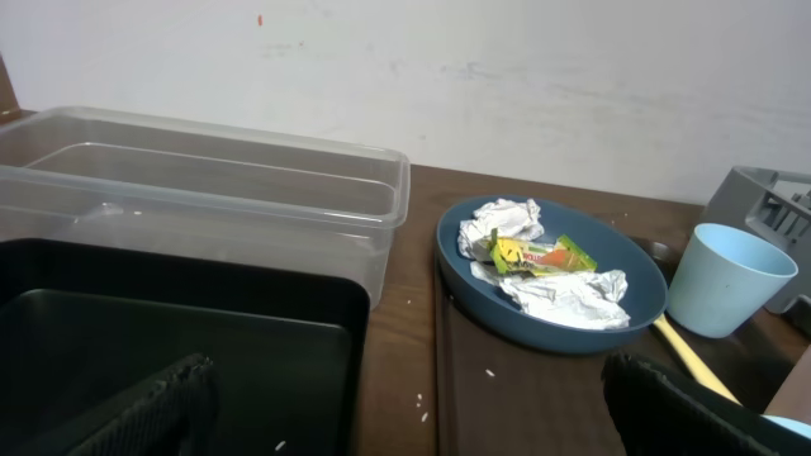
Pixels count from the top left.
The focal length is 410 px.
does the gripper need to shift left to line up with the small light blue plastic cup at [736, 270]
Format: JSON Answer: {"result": false}
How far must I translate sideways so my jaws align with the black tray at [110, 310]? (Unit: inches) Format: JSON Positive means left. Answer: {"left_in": 8.7}
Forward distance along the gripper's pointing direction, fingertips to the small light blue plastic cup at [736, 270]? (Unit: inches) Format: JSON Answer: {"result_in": 8.2}
